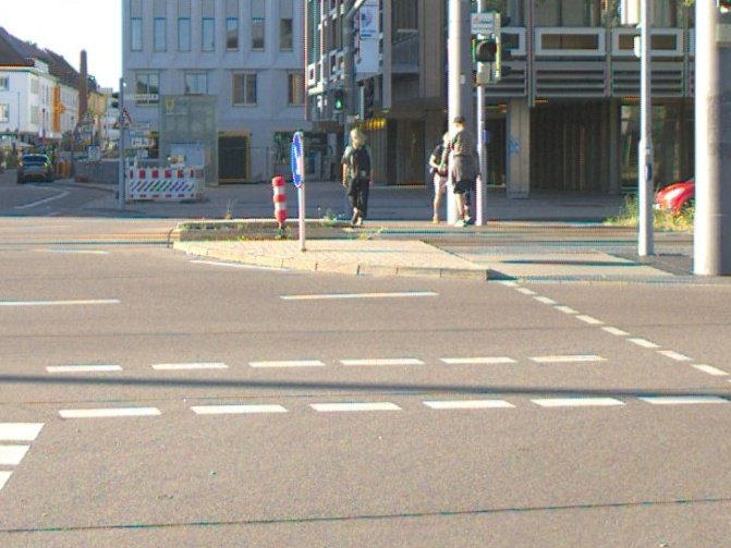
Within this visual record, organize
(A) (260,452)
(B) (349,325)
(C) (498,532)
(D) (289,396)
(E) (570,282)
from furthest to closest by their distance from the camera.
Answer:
(E) (570,282) > (B) (349,325) > (D) (289,396) > (A) (260,452) > (C) (498,532)

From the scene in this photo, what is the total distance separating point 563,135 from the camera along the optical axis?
65934 mm

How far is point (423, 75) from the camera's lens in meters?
55.9

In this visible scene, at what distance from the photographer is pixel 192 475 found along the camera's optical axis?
8.02 meters

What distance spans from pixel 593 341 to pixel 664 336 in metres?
0.61

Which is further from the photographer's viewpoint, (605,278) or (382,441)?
(605,278)

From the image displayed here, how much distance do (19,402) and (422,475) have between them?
2926 millimetres

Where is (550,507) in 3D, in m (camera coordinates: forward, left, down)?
(7.60, -0.78, 0.94)

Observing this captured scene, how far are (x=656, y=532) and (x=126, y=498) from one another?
2.22m

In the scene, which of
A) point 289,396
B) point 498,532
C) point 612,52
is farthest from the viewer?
point 612,52

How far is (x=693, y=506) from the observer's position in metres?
7.68

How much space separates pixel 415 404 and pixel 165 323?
4203 millimetres

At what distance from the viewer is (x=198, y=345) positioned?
1272cm

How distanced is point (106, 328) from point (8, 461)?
537 centimetres

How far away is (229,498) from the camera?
7.56 metres

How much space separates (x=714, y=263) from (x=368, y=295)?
4.47 m

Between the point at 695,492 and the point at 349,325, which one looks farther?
the point at 349,325

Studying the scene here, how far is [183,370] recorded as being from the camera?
11.5 metres

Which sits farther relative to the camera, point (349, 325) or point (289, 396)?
point (349, 325)

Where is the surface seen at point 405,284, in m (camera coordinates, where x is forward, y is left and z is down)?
(17.06, -0.38, 0.10)

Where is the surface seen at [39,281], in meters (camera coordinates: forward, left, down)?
(17.27, 3.21, 0.07)

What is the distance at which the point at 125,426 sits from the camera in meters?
9.27

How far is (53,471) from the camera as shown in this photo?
806 cm
